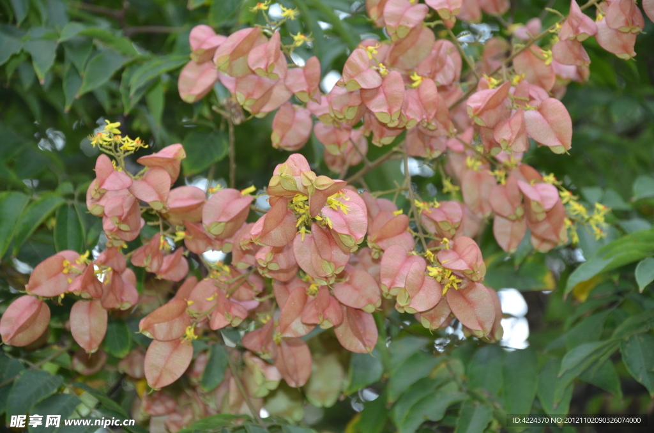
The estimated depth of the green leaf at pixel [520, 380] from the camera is 79.4 cm.
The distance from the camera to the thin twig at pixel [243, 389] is 76.3 cm.
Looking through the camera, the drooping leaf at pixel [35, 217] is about 76.1 cm away.
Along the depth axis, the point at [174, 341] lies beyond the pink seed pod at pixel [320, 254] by 9.7 cm.
